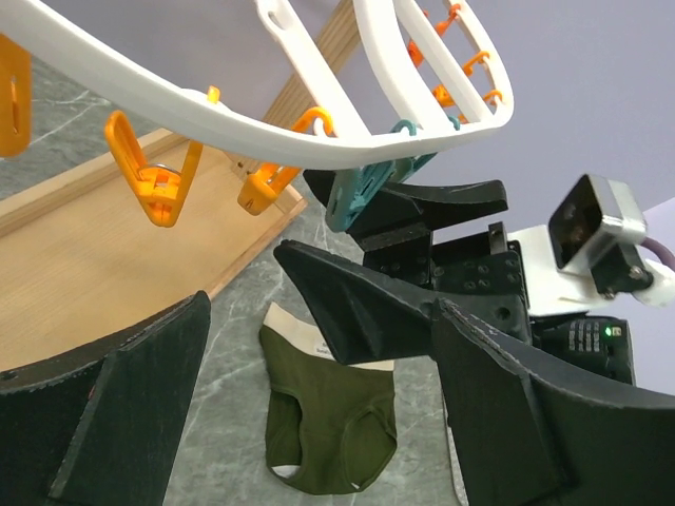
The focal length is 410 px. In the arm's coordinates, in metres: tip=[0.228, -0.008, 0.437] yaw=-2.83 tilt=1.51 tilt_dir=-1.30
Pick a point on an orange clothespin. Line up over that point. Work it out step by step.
Orange clothespin: at (160, 187)
Spot straight below the gripper: (102, 457)
Offset right in the image ~ -0.061 m (as if seen from straight overhead; perspective puts the point's pixel right of the landing spot)
Offset up in the image ~ 0.047 m
Image right, in the arm's axes = (cos(yaw), sin(yaw)) = (cos(-2.83), sin(-2.83)) = (-0.952, -0.307)
Image up, in the arm's axes = (-sin(yaw), cos(yaw)) = (0.307, -0.952)
Move = offset right * image right + offset up * image up = -0.061 * (-0.952, -0.307) + 0.047 * (0.307, -0.952) = (0.073, -0.026) m
Target = tip + move = (0.228, -0.008) + (0.073, -0.026) = (0.301, -0.034) m
Distance to move = sqrt(0.073**2 + (-0.026)**2) = 0.077 m
Lined up before the move (within 0.02 m)? 0.077 >= 0.02, so no
